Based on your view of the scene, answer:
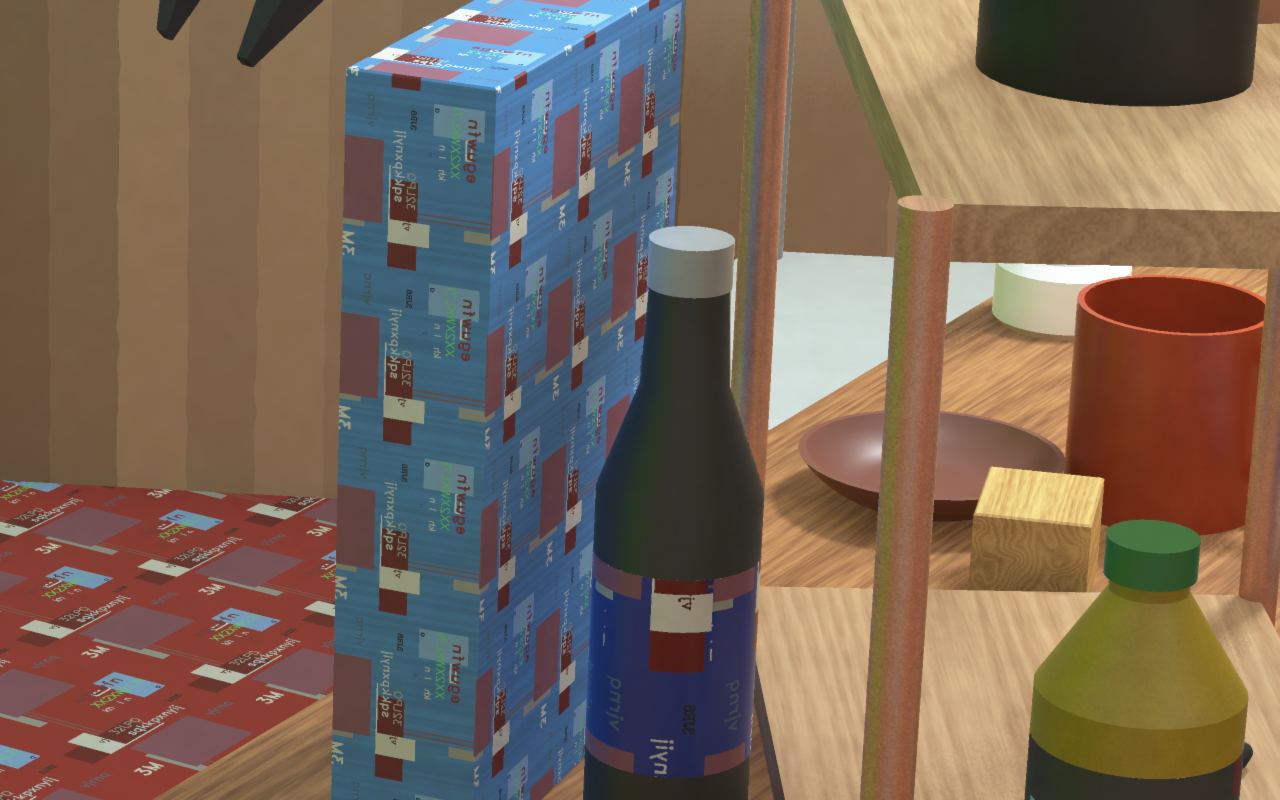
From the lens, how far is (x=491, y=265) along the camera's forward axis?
151.5 cm

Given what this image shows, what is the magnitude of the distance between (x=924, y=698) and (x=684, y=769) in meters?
0.168

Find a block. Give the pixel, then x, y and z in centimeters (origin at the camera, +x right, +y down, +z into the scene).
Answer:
[1036, 532], at (16.4, 5.5, 183.2)

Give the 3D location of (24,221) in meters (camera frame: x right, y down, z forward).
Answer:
(-0.582, -0.169, 4.191)

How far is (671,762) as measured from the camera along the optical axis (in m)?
1.571

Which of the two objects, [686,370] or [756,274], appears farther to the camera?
[756,274]

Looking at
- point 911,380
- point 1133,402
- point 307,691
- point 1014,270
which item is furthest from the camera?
point 307,691

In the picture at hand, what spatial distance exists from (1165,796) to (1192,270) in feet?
3.123

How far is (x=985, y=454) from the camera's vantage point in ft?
6.575

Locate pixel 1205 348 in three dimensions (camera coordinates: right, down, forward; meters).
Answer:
(0.244, -0.022, 1.915)

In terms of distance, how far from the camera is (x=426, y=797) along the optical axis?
1586 mm

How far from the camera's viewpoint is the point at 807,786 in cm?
162.7

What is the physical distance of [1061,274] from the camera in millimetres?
2187

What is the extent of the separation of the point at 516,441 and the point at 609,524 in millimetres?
45

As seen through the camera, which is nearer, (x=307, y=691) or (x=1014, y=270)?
(x=1014, y=270)

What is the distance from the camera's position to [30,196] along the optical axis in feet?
13.724

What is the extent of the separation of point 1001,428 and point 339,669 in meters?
0.511

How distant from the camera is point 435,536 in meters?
1.553
